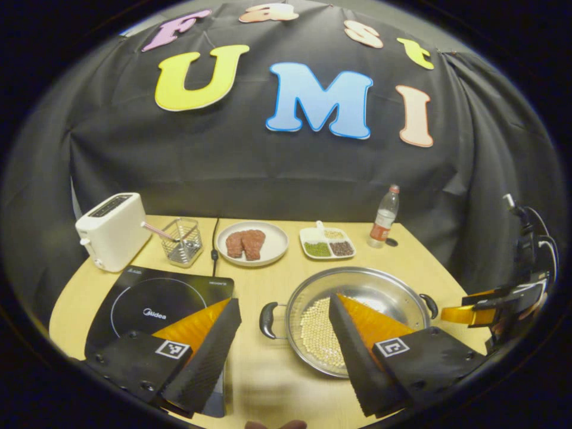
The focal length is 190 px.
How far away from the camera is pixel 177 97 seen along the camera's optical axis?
40.9cm

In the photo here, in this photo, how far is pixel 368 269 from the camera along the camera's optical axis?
0.360m

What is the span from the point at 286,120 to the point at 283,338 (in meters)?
0.633

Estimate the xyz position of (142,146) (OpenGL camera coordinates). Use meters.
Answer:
(-0.489, 0.269, -0.464)

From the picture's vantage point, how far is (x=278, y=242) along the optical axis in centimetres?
55.8

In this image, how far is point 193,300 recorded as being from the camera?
283 millimetres

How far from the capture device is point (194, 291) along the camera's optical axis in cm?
30.4

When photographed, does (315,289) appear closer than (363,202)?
Yes

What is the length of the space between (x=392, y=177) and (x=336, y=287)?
51.1 centimetres

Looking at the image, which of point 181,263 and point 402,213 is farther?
point 402,213

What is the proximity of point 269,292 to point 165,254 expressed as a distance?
0.971 ft

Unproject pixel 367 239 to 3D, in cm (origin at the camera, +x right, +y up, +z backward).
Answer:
(27.0, -9.4, -57.4)

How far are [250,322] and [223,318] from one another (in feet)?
0.848

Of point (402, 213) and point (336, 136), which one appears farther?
point (402, 213)

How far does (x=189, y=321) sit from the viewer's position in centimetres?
9.4

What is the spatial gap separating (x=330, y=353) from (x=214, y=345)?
10.14 inches

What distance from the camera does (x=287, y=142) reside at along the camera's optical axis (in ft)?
1.806

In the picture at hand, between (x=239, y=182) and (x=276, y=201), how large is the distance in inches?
5.64

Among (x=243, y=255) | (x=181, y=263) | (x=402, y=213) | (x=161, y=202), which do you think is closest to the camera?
(x=181, y=263)

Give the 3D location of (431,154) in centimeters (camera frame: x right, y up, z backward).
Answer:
(60.5, 28.3, -56.5)

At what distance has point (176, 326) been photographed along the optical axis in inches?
3.33

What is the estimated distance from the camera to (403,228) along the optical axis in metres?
0.682

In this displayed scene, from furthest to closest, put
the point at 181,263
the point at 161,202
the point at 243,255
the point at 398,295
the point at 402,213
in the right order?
the point at 402,213 → the point at 161,202 → the point at 243,255 → the point at 181,263 → the point at 398,295
